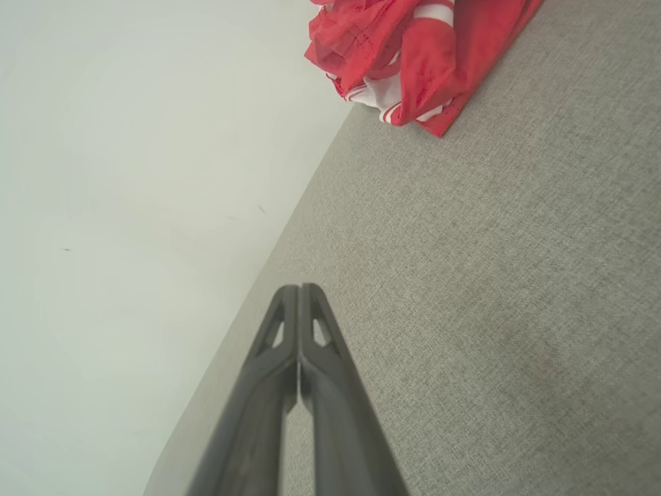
Query: Let me know the depth of the point at x=318, y=80. Report lengths in cm.
Result: 57.2cm
Query: Find the depth of the point at x=445, y=455. Report lengths in cm.
Result: 16.3cm
Query: I wonder if the point at x=397, y=270 is further away from the camera than the point at x=650, y=309. True or false?
Result: True
Query: Tell me the distance from the viewpoint to the point at x=288, y=201. Report lengths in cm.
Result: 63.3cm
Query: distance from camera to the point at x=532, y=219 (cm)?
Result: 17.8cm
Query: Now find how far the point at x=445, y=455 is from the point at x=650, y=309. Report lengths in cm.
Result: 9.4cm
